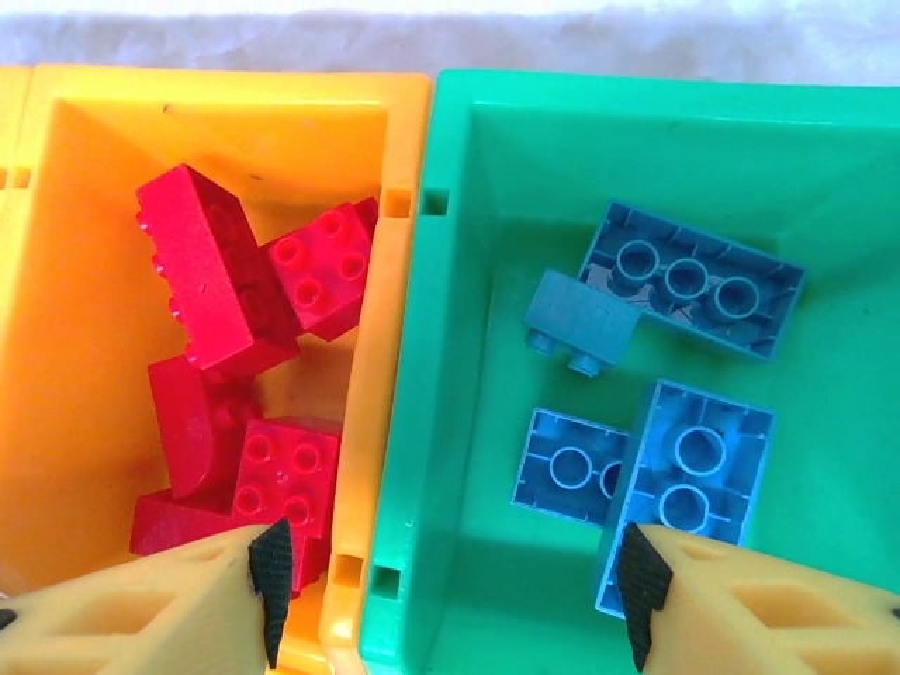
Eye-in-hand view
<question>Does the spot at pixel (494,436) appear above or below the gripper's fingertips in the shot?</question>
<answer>Above</answer>
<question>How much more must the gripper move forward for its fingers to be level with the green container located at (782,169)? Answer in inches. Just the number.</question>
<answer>3.1</answer>
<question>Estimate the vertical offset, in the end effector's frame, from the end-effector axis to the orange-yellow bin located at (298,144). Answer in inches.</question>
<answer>up 2.1</answer>
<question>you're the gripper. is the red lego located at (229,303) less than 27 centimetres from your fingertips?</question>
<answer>Yes</answer>
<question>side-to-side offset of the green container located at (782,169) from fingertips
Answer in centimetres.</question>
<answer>right 8.6</answer>
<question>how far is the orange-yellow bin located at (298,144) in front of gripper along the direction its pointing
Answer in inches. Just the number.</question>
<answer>4.2</answer>
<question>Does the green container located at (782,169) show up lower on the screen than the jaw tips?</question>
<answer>No</answer>
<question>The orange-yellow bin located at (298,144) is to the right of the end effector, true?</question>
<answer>No</answer>
